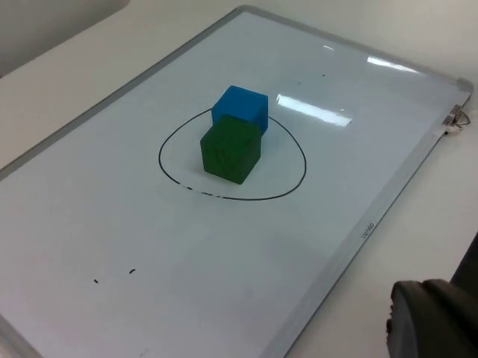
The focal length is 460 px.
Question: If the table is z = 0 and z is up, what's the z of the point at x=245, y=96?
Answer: Relative to the table, the height of the point at x=245, y=96 is 6 centimetres.

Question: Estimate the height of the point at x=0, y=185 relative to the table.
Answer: Relative to the table, the height of the point at x=0, y=185 is 0 centimetres.

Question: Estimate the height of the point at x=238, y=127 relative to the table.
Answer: The point at x=238, y=127 is 6 centimetres above the table.

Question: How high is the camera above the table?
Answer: The camera is 39 centimetres above the table.

